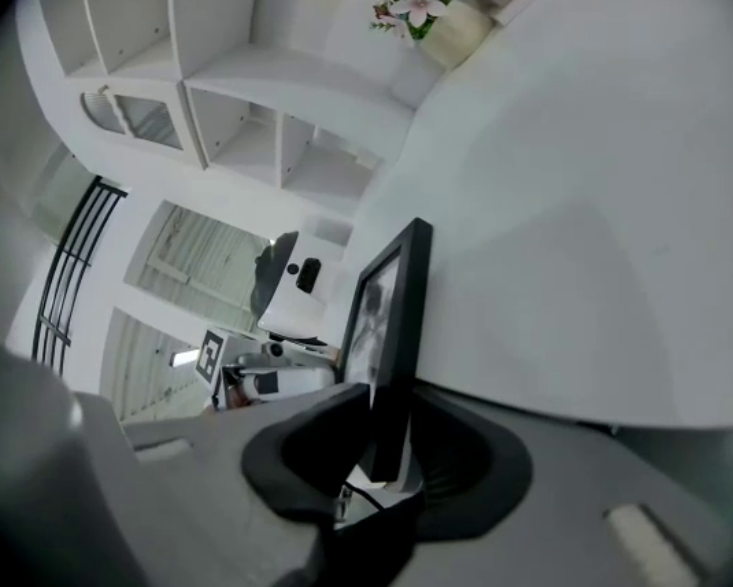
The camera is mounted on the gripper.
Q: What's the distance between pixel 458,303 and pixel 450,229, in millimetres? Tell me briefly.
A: About 55 millimetres apart.
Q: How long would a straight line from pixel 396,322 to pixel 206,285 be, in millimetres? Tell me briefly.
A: approx 3960 millimetres
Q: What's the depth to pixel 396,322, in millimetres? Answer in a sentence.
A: I'd estimate 121 millimetres.
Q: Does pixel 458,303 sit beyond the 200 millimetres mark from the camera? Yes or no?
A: no
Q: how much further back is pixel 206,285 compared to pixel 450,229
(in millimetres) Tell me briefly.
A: By about 2907 millimetres.
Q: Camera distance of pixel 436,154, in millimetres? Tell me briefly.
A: Approximately 190 millimetres.
